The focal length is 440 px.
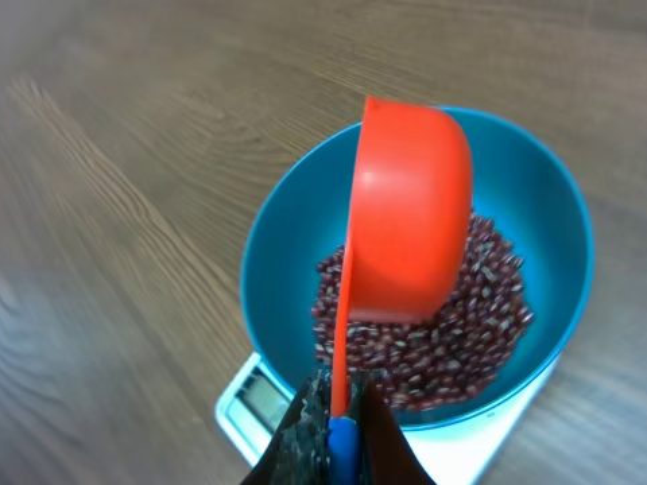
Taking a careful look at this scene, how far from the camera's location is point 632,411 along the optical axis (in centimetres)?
22.2

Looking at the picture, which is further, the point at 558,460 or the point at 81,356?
the point at 81,356

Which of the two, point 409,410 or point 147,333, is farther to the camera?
point 147,333

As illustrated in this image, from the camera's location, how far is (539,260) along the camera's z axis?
0.23m

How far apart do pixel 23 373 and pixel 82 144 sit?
28.6cm

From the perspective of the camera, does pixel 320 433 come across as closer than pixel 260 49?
Yes

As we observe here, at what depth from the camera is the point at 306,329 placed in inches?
9.77

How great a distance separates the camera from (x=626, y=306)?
9.73 inches

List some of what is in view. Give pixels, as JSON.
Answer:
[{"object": "red scoop", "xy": [411, 202]}]

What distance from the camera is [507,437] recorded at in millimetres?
239

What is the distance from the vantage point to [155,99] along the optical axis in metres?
0.55

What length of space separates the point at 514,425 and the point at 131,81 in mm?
600

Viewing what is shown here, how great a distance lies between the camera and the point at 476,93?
367 millimetres

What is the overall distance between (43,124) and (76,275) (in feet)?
0.98

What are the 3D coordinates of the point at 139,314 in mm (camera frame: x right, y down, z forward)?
(-157, 62, 386)

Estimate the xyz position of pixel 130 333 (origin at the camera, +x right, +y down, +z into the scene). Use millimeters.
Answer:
(-163, 77, 379)

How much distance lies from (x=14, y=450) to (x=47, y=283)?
155 mm

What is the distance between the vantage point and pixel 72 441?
348mm
